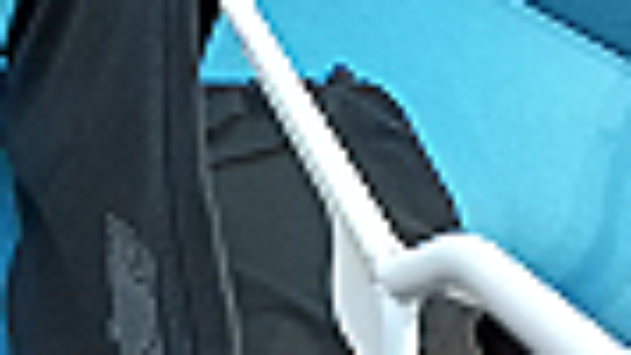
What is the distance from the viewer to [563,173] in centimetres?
75.0

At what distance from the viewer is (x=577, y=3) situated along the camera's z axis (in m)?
0.984

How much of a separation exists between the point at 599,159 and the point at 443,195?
0.962ft

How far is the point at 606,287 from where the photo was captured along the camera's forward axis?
2.259ft

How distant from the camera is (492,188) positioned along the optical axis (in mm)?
681

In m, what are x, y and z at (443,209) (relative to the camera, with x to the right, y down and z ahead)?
(0.115, 0.030, 0.595)

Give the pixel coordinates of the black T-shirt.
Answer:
[116, 237]

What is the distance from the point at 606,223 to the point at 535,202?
96mm

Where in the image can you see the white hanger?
(379,223)

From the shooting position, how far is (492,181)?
2.253 ft

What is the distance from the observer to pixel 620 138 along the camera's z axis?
0.847 metres

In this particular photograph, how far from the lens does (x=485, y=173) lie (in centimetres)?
69.0

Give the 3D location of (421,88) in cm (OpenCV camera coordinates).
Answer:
(11.7, -9.9, 73.2)

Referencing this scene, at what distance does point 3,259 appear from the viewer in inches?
15.62
